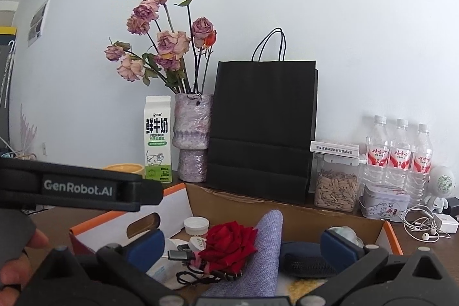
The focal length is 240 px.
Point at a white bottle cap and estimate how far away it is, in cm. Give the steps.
Location: (196, 226)
Edges: (184, 226), (208, 226)
Size in the image = 208 - 184 = 24 px
True size ~ 3.8 cm
Distance = focal length * true size / size in the image = 240 * 3.8 / 24 = 38.0 cm
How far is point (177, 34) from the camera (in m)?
0.486
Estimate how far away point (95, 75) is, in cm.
87.4
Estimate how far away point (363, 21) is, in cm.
48.9
